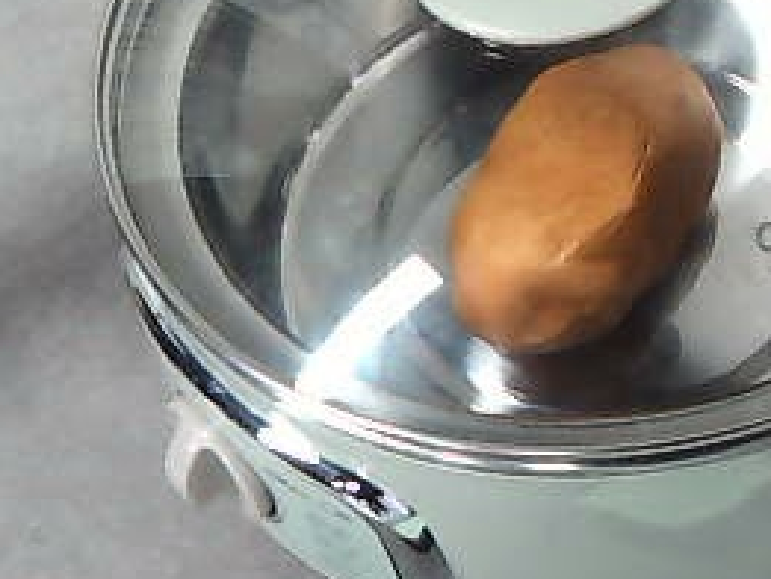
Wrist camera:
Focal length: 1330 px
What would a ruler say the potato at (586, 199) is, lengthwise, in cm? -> Approximately 9.0 centimeters.
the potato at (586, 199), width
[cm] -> Approximately 5.8 centimeters.
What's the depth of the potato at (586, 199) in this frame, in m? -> Approximately 0.334 meters.
